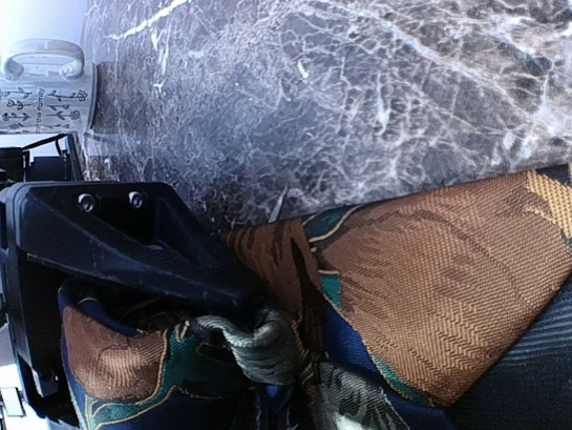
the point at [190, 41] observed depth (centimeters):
15.2
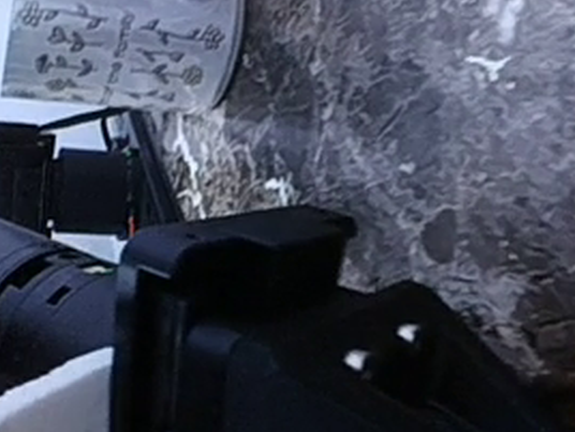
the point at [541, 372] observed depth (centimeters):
16.5
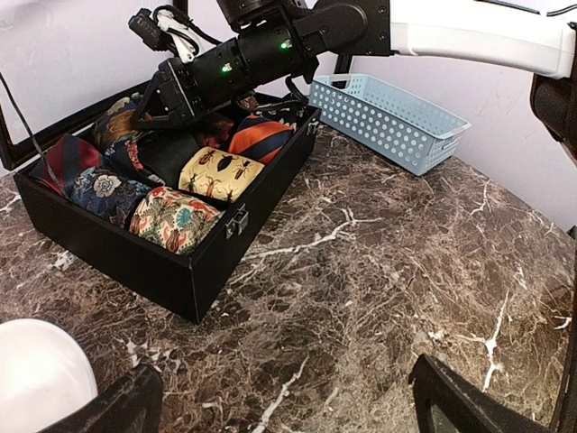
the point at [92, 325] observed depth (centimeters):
22.0
